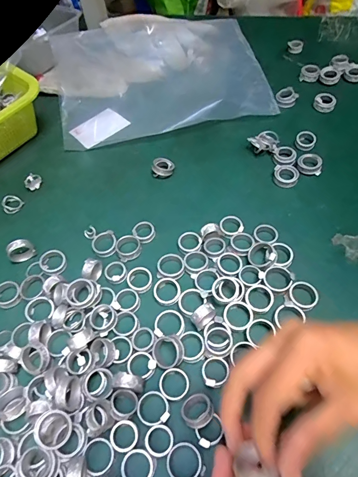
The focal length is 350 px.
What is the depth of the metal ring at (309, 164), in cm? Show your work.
Opposite edges: (296, 165), (322, 164)
Physical span ≈ 3.1 cm
Span in the image = √((322 − 296)² + (165 − 164)²) = 26 px
Distance from the camera = focal length × physical span ÷ span in the image = 350 × 3.1 ÷ 26 = 41.7 cm
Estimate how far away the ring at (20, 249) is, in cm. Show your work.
Opposite edges: (5, 251), (35, 251)
Physical span ≈ 3.2 cm
Span in the image = 35 − 5 = 30 px
Distance from the camera = focal length × physical span ÷ span in the image = 350 × 3.2 ÷ 30 = 37.3 cm
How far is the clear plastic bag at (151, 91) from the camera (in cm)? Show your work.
Opposite edges: (54, 88), (253, 51)
Physical span ≈ 30.0 cm
Span in the image = √((253 − 54)² + (88 − 51)²) = 202 px
Distance from the camera = focal length × physical span ÷ span in the image = 350 × 30.0 ÷ 202 = 52.0 cm
